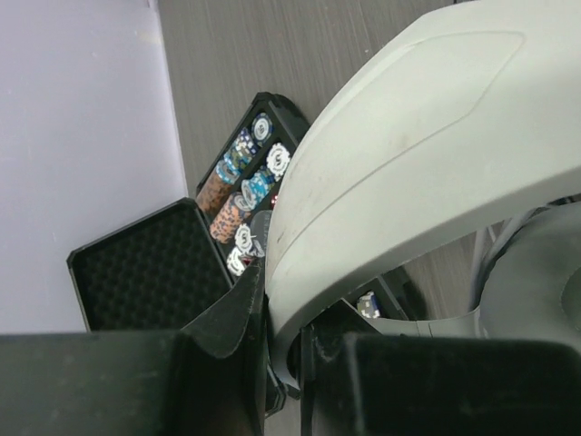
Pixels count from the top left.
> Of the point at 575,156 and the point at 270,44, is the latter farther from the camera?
Yes
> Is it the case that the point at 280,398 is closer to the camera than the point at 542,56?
No
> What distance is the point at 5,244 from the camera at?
54.2 centimetres or so.
